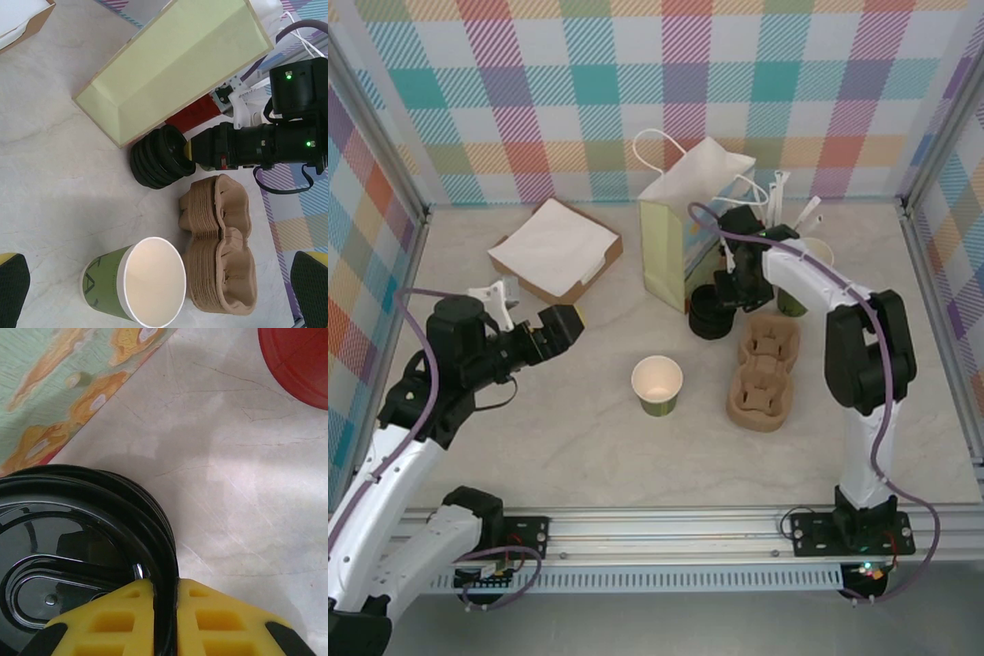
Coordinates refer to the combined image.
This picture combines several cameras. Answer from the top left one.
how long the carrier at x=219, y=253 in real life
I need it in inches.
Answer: 7.9 in
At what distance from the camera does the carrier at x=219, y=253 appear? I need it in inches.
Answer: 15.1 in
